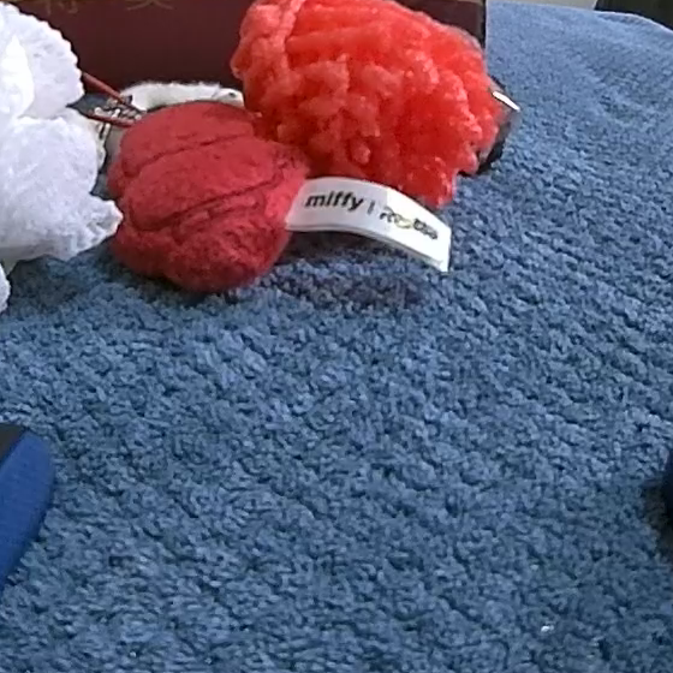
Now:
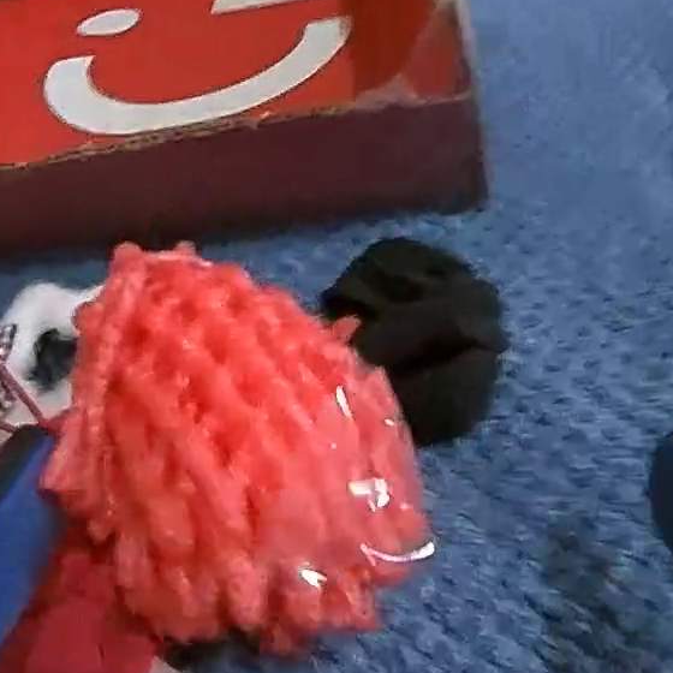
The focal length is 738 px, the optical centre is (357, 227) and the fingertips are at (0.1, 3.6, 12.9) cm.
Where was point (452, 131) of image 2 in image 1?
[465, 26]
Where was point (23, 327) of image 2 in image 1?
[139, 95]
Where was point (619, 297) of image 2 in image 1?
[576, 139]
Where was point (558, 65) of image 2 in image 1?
[515, 55]
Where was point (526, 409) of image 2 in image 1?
[524, 166]
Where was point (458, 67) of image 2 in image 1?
out of view
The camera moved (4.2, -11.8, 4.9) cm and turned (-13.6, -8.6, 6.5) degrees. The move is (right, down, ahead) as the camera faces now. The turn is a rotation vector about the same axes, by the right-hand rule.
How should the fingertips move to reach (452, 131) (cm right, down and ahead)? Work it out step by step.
Same point in image 1: (465, 26)
Lens distortion: small
Corrected for the turn = (465, 26) rotated by (13.6, 8.6, -6.5) degrees = (562, -210)
Disparity in y = -210 - 131 = -341 px
Pixels from centre = -210 - 227 = -437 px
Depth = (focal length · move down - pixels from centre · move ahead) / disparity = (738 · (-11.8) - (-437) · 4.9) / (-341) = (-8708.4 - (-2141.3)) / (-341) = -6567.1 / (-341) = 19.3 cm
Right of the camera = (x - centre x) · depth / focal length = (452 - 357) · 19.3 / 738 = 2.5 cm
Down from the camera = (y - centre y) · depth / focal length = (131 - 227) · 19.3 / 738 = -2.5 cm
From the fingertips = (right, down, depth) - fingertips = (2.5, -2.5, 19.3) - (0.1, 3.6, 12.9) = (2.4, -6.1, 6.4) cm
Would the fingertips close on that exact spot? no
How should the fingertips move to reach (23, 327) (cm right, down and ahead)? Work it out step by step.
Same point in image 1: (139, 95)
Lens distortion: noticeable, but triangulation still works here
Corrected for the turn = (139, 95) rotated by (13.6, 8.6, -6.5) degrees = (221, -68)
Disparity in y = -68 - 327 = -395 px
Pixels from centre = -68 - 227 = -295 px
Depth = (focal length · move down - pixels from centre · move ahead) / disparity = (738 · (-11.8) - (-295) · 4.9) / (-395) = (-8708.4 - (-1445.5)) / (-395) = -7262.9 / (-395) = 18.4 cm
Right of the camera ≈ -9.0 cm
Down from the camera ≈ 2.7 cm
From the fingertips = (right, down, depth) - fingertips = (-9.0, 2.7, 18.4) - (0.1, 3.6, 12.9) = (-9.1, -0.9, 5.5) cm
Would the fingertips close on that exact spot? no
